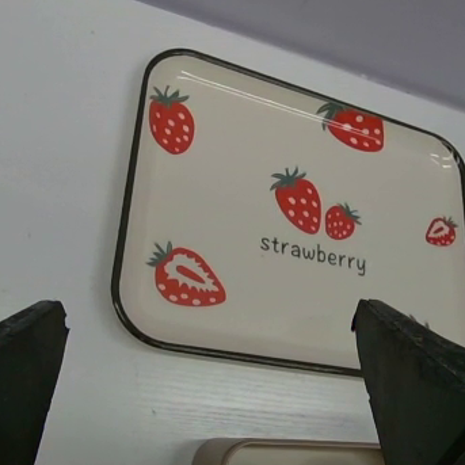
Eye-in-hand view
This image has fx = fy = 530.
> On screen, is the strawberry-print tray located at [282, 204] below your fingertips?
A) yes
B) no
B) no
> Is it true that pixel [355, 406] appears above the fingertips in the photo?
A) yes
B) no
B) no
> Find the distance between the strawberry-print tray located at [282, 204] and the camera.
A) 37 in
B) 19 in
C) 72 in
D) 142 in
B) 19 in
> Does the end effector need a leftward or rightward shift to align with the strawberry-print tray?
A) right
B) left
A) right
